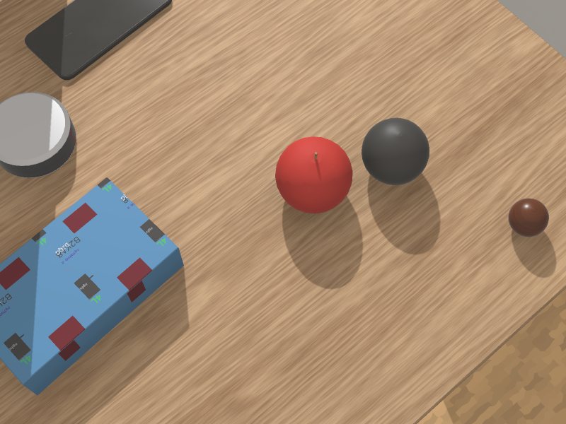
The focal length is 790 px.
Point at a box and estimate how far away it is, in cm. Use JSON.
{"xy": [78, 283], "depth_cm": 70.7}
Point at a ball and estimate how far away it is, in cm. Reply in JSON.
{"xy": [395, 151], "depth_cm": 75.0}
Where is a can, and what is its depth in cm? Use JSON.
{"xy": [35, 135], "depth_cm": 78.4}
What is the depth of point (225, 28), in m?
0.883
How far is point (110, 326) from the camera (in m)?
0.732
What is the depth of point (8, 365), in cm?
67.6
